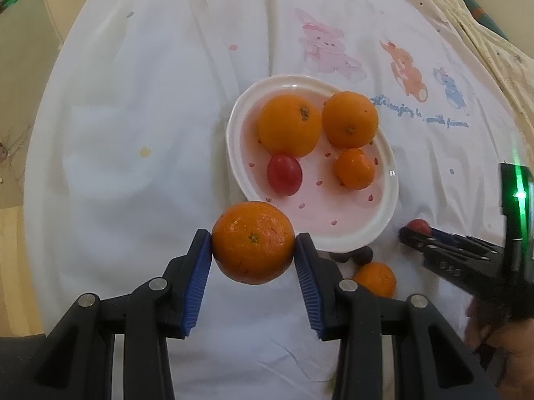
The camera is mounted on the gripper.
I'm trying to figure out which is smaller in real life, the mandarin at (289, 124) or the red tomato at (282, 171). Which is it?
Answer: red tomato
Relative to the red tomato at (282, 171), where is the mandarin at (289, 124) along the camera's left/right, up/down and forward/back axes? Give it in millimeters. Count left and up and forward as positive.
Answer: -6, 40, -4
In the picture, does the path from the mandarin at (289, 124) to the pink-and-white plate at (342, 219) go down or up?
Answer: down
